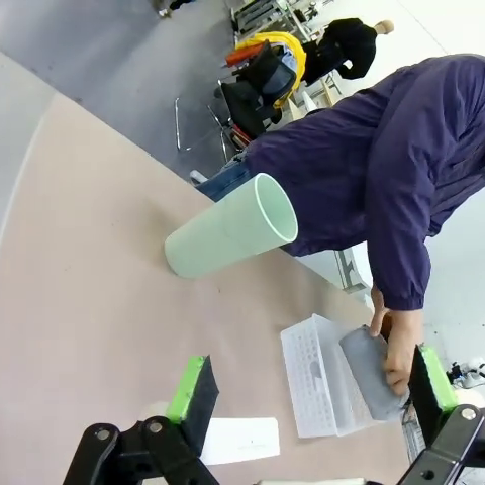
I need the length of the cup at pixel 229,241. Round it.
Answer: 0.17 meters
To grasp the cup at pixel 229,241, what opening width is needed? Round it.
Answer: 0.08 meters
